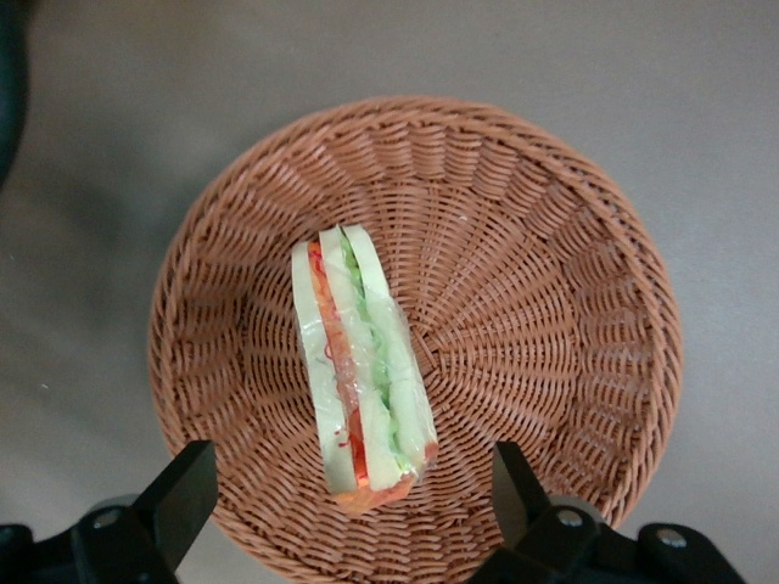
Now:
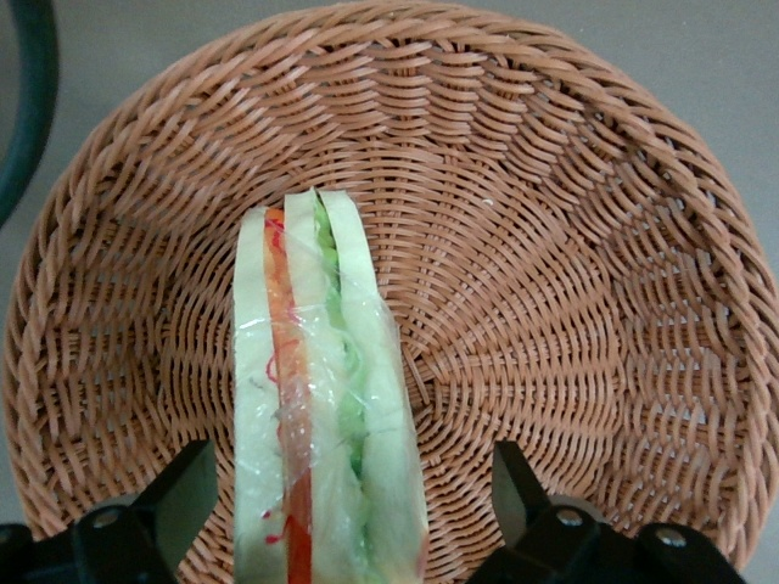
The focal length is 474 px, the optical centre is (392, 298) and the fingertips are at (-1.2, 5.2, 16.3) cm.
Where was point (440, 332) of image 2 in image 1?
[438, 316]
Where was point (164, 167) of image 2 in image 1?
[236, 224]
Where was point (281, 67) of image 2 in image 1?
[308, 150]
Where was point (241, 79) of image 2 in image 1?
[282, 162]
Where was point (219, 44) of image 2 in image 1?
[266, 142]
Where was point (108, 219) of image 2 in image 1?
[204, 264]
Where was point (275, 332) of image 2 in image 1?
[326, 328]
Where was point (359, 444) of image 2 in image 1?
[386, 389]
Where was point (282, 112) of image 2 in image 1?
[311, 176]
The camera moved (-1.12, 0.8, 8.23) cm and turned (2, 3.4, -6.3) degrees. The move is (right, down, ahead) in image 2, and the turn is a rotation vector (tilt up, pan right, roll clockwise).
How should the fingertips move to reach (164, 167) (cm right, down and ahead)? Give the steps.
In image 1: (236, 224)
Lens distortion: small
Corrected for the turn = (236, 224) rotated by (-2, -3.4, 6.3) degrees = (214, 221)
Parallax in y = 221 − 167 = 54 px
Pixels from centre = 221 − 298 = -77 px
Depth = (focal length × move down − pixels from centre × move ahead) / parallax = (474 × 0.8 − (-77) × 8.23) / 54 = (379.2 − (-633.71)) / 54 = 1012.91 / 54 = 18.8 cm
Right of the camera = (x − centre x) × depth / focal length = (164 − 392) × 18.8 / 474 = -9.0 cm
Down from the camera = (y − centre y) × depth / focal length = (167 − 298) × 18.8 / 474 = -5.2 cm
From the fingertips = (right, down, depth) − fingertips = (-9.0, -5.2, 18.8) − (-1.2, 5.2, 16.3) = (-7.8, -10.4, 2.5) cm
Between the fingers? no
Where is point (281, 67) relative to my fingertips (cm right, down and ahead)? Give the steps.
In image 1: (308, 150)
Lens distortion: small
Corrected for the turn = (308, 150) rotated by (-2, -3.4, 6.3) degrees = (296, 157)
Parallax in y = 157 − 67 = 90 px
Pixels from centre = 157 − 298 = -141 px
Depth = (focal length × move down − pixels from centre × move ahead) / parallax = (474 × 0.8 − (-141) × 8.23) / 90 = (379.2 − (-1160.43)) / 90 = 1539.63 / 90 = 17.1 cm
Right of the camera = (x − centre x) × depth / focal length = (281 − 392) × 17.1 / 474 = -4.0 cm
Down from the camera = (y − centre y) × depth / focal length = (67 − 298) × 17.1 / 474 = -8.3 cm
From the fingertips = (right, down, depth) − fingertips = (-4.0, -8.3, 17.1) − (-1.2, 5.2, 16.3) = (-2.8, -13.5, 0.8) cm
Between the fingers? no
